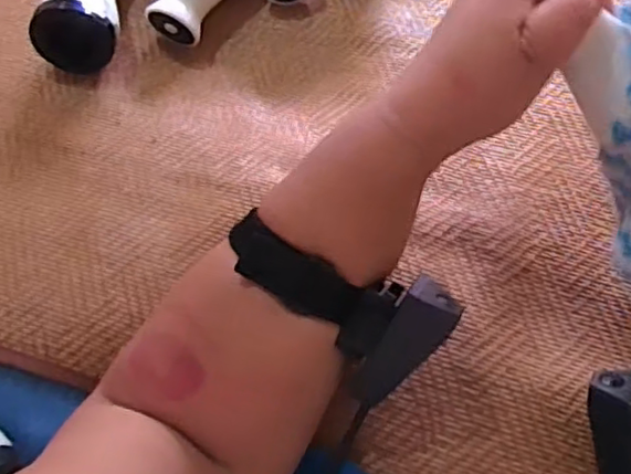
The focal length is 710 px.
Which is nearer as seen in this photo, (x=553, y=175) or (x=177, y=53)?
(x=553, y=175)

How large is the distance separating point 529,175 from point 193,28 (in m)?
0.265

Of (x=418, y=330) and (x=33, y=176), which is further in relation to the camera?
(x=33, y=176)

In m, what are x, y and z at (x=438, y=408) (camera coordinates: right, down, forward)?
(0.068, 0.095, 0.398)

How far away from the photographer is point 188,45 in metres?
0.534

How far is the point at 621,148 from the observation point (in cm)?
33.3

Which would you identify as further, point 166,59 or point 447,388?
point 166,59

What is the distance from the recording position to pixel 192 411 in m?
0.349

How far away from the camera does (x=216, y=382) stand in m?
0.351

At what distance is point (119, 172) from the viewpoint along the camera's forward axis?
473 millimetres

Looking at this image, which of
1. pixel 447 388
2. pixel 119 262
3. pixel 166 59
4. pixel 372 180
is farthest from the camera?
pixel 166 59

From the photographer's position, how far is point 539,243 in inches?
17.21

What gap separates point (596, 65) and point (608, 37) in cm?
1.4

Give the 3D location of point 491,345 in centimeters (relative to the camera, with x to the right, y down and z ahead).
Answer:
(10.0, 6.1, 40.7)

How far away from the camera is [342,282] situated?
1.147 ft

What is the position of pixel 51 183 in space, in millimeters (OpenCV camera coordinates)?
(-176, -36, 471)

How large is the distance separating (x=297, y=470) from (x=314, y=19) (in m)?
0.336

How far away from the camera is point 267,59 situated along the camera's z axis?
53.6cm

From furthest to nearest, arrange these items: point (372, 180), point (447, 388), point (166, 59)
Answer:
point (166, 59), point (447, 388), point (372, 180)

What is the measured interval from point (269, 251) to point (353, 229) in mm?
43

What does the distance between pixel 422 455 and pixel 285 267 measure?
5.36 inches

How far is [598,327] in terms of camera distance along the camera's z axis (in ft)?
1.372
